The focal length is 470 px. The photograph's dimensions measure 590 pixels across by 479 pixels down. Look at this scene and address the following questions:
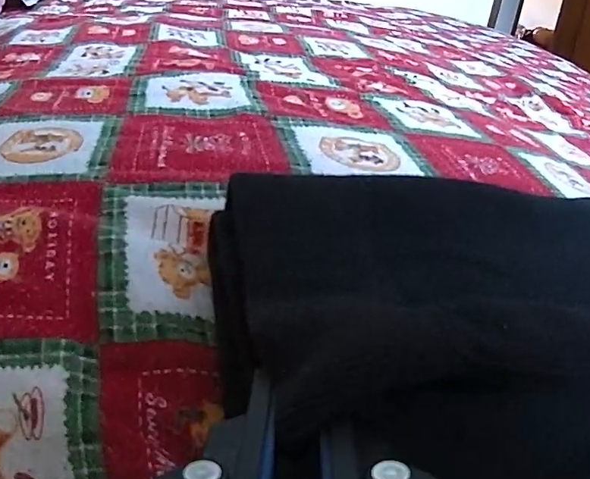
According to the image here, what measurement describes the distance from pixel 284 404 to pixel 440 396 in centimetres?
5.7

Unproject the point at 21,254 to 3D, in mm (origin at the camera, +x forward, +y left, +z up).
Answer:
(166, 112, -5)

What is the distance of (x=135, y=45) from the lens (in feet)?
1.546

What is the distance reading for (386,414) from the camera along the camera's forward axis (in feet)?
0.390

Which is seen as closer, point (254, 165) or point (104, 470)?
point (104, 470)

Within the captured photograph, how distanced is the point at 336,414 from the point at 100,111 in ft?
0.883

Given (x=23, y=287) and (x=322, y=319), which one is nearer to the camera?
(x=322, y=319)

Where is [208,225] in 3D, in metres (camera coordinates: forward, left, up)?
(0.199, 0.037, 0.006)

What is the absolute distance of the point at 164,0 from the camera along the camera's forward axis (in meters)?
0.875

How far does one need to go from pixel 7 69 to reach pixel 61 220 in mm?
318

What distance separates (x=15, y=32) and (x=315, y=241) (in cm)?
58.3

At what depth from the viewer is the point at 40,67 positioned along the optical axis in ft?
1.275

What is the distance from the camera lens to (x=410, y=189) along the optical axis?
191mm

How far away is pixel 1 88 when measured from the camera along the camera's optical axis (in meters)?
0.313

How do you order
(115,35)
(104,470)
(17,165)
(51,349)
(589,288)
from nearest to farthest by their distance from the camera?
(104,470)
(51,349)
(589,288)
(17,165)
(115,35)

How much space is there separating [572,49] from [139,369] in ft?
11.582

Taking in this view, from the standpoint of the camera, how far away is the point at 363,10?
1.174 m

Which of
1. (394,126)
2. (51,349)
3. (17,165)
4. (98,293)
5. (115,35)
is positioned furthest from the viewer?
(115,35)

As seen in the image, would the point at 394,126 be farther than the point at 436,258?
Yes

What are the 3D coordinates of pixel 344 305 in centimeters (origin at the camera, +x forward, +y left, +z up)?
(13.6, -1.5, -2.0)

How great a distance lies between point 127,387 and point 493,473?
11.9 centimetres

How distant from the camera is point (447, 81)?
599 mm

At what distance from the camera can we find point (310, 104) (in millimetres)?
356
